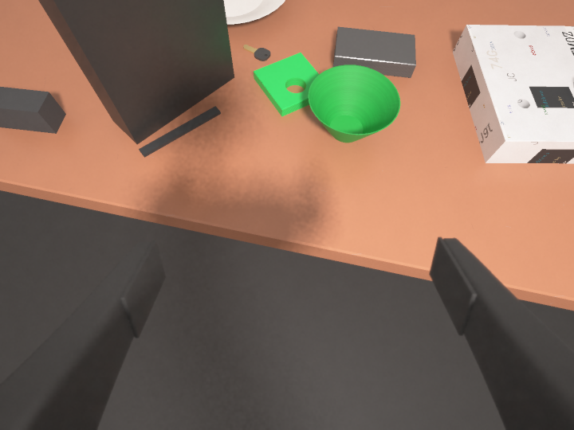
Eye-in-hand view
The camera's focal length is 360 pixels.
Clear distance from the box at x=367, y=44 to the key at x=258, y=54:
8.0 centimetres
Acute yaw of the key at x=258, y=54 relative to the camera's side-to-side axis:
32 degrees
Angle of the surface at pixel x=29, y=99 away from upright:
90 degrees
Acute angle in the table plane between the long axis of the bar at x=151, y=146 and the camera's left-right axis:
39 degrees
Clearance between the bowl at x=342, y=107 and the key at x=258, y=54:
10.7 centimetres
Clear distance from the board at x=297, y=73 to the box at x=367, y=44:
2.6 centimetres
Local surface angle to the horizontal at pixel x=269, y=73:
0 degrees
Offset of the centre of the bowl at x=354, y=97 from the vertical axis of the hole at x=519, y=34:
23.7 centimetres
